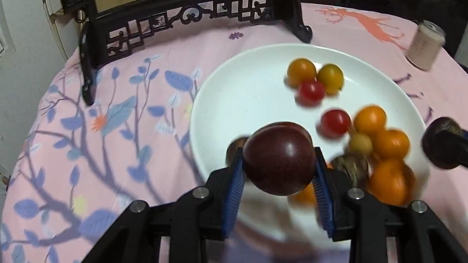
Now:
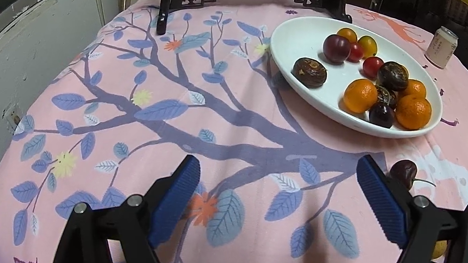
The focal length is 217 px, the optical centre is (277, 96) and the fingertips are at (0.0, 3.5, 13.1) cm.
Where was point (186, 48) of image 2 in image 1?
[111, 128]
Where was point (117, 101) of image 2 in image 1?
[62, 209]
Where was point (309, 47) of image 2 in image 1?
[251, 97]
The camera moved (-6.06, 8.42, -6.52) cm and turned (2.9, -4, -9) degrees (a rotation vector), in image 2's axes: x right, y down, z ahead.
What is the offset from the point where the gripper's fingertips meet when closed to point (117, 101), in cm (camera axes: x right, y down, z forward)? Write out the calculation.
In image 1: (62, 209)
Lens distortion: too large to triangulate
Estimated depth ≈ 18.9 cm
Right of the camera ≈ -17.5 cm
Down from the camera ≈ 0.5 cm
From the fingertips = (right, down, depth) − fingertips = (-17.5, 0.5, 18.9) − (0.0, 3.5, 13.1) = (-17.5, -3.0, 5.8) cm
Between the fingers? no
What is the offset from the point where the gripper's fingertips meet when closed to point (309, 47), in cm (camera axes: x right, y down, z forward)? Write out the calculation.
In image 1: (251, 97)
Lens distortion: small
Without the rotation = (251, 97) rotated by (-2.9, 4, 9) degrees = (265, 105)
Parallax in y = 105 − 47 = 58 px
Pixels from centre = 105 − 96 = 9 px
Depth = (focal length × move down − pixels from centre × move ahead) ÷ parallax = (217 × 8.42 − 9 × (-6.52)) ÷ 58 = (1827.14 − (-58.68)) ÷ 58 = 1885.82 ÷ 58 = 32.5 cm
Right of the camera ≈ 4.9 cm
Down from the camera ≈ -7.6 cm
From the fingertips = (right, down, depth) − fingertips = (4.9, -7.6, 32.5) − (0.0, 3.5, 13.1) = (4.9, -11.1, 19.4) cm
Between the fingers? no
